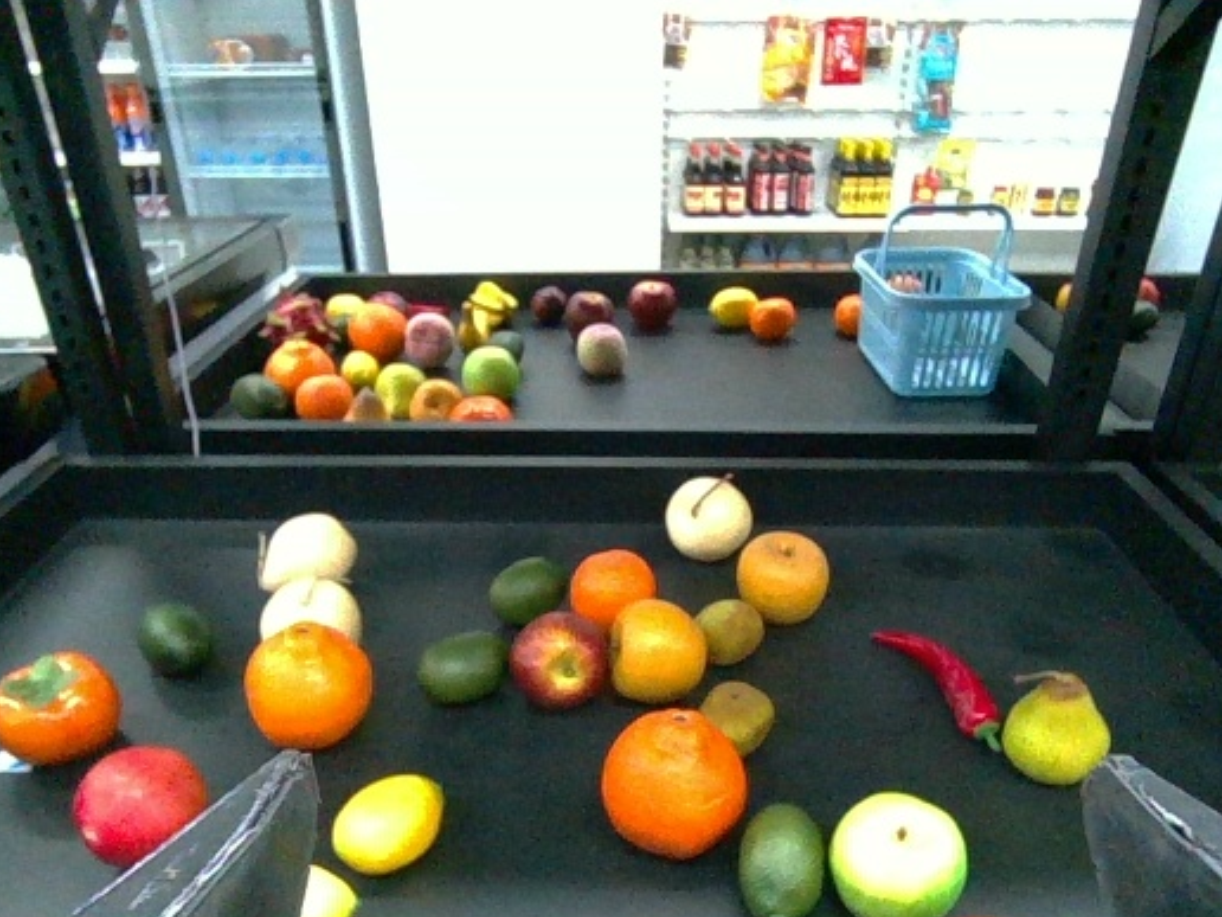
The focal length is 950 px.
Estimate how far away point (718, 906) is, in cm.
61.1
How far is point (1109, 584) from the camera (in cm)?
93.9
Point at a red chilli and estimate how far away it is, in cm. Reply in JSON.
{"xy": [946, 681], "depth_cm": 78.5}
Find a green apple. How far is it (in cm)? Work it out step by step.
Position in the image: (898, 863)
Edge pixels: (835, 832), (960, 895)
Apparent size = sqrt((960 - 835)**2 + (895 - 832)**2) = 140 px
Physical size ~ 8.3 cm
Distance from the camera = focal length * physical size / apparent size = 950 * 8.3 / 140 = 56.3 cm
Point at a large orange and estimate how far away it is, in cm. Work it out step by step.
Position in the image: (671, 783)
Edge pixels: (620, 732), (725, 837)
Apparent size = sqrt((725 - 620)**2 + (837 - 732)**2) = 148 px
Physical size ~ 10.0 cm
Distance from the camera = focal length * physical size / apparent size = 950 * 10.0 / 148 = 64.2 cm
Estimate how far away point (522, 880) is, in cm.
63.3
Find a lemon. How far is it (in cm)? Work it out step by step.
Position in the image: (387, 823)
Edge pixels: (347, 866), (432, 781)
Apparent size = sqrt((432 - 347)**2 + (866 - 781)**2) = 120 px
Physical size ~ 7.8 cm
Distance from the camera = focal length * physical size / apparent size = 950 * 7.8 / 120 = 61.8 cm
